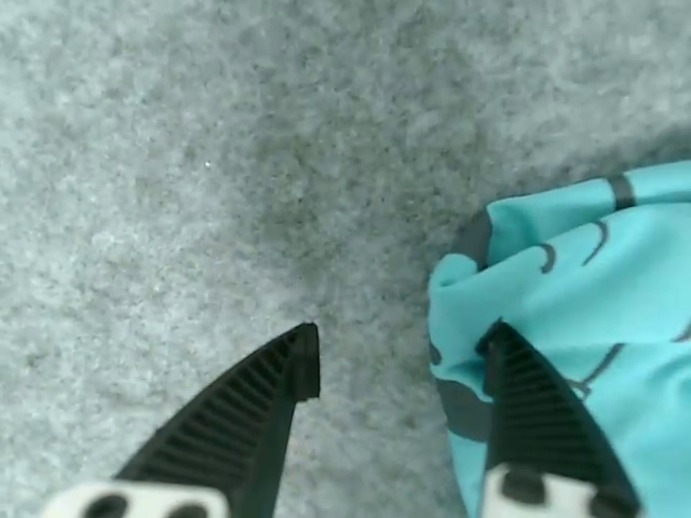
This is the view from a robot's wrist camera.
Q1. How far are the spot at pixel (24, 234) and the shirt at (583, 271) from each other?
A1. Approx. 5.8 inches.

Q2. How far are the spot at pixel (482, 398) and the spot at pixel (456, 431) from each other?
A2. Approx. 0.5 inches.

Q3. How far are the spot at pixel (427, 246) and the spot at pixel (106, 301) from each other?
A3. Approx. 3.6 inches.

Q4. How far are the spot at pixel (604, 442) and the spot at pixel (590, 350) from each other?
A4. Approx. 1.7 inches.

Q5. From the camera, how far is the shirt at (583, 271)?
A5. Approx. 4.5 inches.

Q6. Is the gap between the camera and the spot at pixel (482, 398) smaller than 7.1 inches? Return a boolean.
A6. True

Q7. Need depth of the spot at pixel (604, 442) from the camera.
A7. Approx. 3.3 inches.

